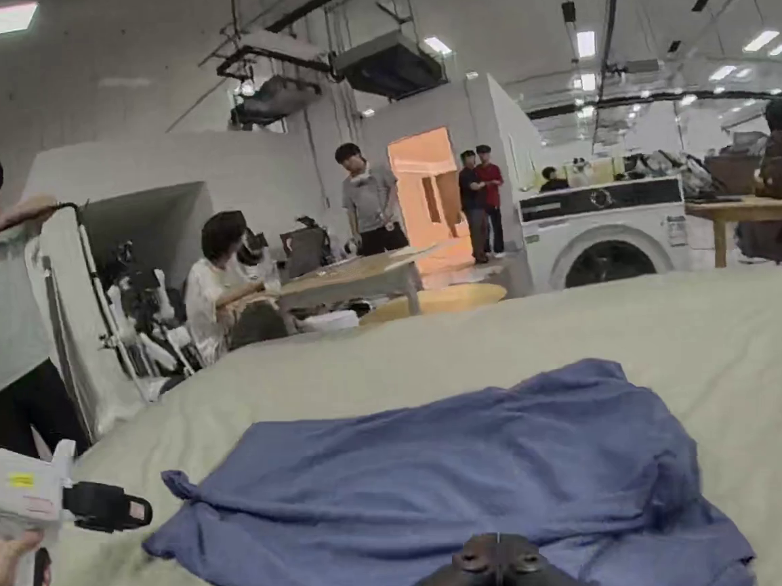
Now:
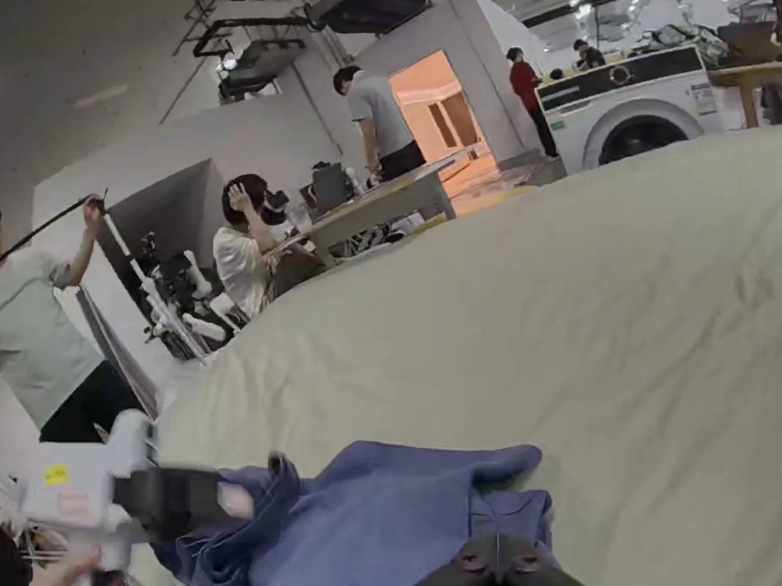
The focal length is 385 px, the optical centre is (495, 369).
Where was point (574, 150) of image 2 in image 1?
[543, 266]
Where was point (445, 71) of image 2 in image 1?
[444, 148]
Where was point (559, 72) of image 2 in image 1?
[551, 170]
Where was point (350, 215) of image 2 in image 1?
[319, 289]
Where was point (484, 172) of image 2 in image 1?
[460, 254]
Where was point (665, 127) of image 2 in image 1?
[635, 252]
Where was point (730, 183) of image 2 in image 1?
[681, 340]
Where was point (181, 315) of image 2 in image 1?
[138, 333]
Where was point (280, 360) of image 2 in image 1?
[221, 435]
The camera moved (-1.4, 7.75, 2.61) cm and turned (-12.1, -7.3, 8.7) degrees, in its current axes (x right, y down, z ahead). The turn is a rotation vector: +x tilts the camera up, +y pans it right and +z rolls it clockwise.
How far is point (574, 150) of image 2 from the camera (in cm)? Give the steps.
Same point in image 1: (543, 266)
Lens distortion: too large to triangulate
Depth by eye: about 119.0 cm
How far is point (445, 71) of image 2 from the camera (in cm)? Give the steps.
Same point in image 1: (444, 148)
Lens distortion: too large to triangulate
Depth by eye: about 492.7 cm
